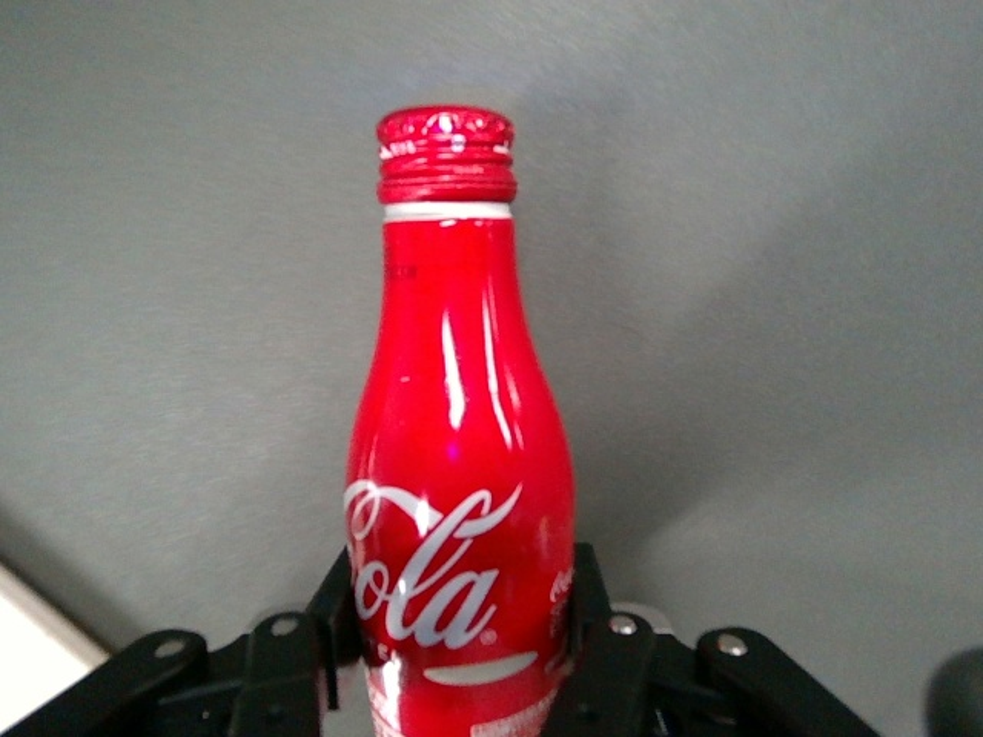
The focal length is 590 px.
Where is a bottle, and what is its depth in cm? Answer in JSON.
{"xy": [458, 495], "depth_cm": 10.2}
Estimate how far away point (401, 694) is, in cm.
11.2
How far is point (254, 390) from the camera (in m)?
0.178
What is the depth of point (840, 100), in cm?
15.8
